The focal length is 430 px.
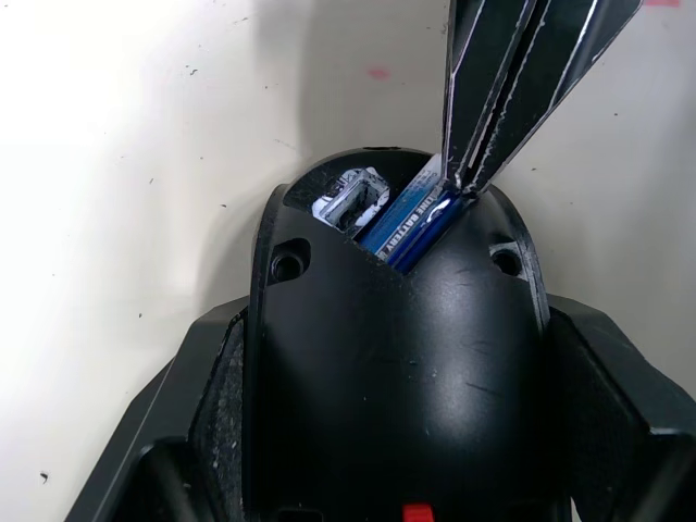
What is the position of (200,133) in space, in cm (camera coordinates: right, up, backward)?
(-4.2, 3.6, -12.1)

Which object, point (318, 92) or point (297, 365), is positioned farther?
point (318, 92)

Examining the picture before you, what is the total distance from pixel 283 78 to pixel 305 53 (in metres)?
0.01

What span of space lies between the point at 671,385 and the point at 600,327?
1.4cm

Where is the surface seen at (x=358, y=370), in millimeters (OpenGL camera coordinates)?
(2, -19, -76)

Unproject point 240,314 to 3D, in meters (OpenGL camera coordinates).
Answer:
(-0.020, -0.010, -0.082)

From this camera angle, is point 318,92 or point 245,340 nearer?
point 245,340

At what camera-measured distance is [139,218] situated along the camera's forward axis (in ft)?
0.37

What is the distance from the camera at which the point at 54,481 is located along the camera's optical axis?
0.09m

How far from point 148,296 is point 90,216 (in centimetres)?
2.9

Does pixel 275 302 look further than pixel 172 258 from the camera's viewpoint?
No

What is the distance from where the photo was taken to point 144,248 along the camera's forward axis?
110mm

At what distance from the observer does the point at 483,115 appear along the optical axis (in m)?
0.08

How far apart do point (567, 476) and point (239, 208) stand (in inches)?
3.66

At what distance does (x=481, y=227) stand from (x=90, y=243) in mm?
97

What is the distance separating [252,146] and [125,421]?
3.17 inches

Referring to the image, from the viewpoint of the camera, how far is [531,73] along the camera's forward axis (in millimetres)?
74

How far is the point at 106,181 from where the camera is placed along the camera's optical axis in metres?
0.12

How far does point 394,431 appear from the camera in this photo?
0.239 ft

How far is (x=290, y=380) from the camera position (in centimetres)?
7.5

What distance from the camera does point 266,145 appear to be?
0.392ft
